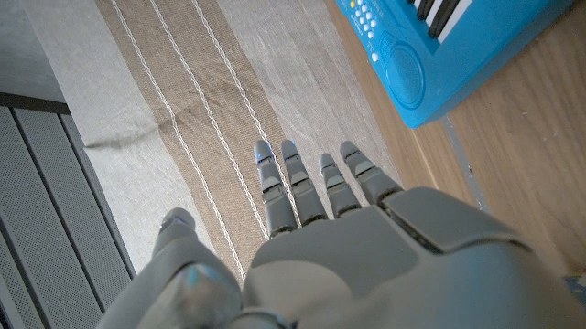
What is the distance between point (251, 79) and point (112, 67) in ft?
1.45

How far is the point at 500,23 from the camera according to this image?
0.12 meters

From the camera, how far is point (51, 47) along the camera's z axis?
646 mm

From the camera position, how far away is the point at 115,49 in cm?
61.1

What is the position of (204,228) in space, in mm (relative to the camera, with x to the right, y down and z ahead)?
(-244, 157, 594)

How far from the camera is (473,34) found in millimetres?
133

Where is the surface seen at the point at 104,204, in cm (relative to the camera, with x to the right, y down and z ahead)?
(-112.1, 19.5, 124.5)

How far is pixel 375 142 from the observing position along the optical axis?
0.52m

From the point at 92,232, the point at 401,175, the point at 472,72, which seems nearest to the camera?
the point at 472,72

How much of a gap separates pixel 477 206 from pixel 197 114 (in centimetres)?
62.3

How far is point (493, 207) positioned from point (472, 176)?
38 millimetres

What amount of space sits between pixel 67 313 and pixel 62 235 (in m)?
0.34

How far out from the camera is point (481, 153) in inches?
8.90

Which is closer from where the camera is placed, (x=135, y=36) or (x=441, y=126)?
(x=441, y=126)

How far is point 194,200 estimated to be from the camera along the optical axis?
59.5 cm

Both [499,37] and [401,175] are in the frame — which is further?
[401,175]

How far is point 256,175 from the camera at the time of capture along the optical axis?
564 millimetres

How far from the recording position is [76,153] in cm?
122.3

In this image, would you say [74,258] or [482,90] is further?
[74,258]

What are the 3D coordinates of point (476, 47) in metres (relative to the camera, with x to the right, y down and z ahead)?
(0.124, -0.074, 0.134)

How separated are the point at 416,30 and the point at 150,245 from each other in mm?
769

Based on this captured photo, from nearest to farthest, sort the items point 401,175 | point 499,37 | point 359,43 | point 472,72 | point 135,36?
point 499,37
point 472,72
point 359,43
point 401,175
point 135,36

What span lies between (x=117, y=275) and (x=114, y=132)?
0.98 m
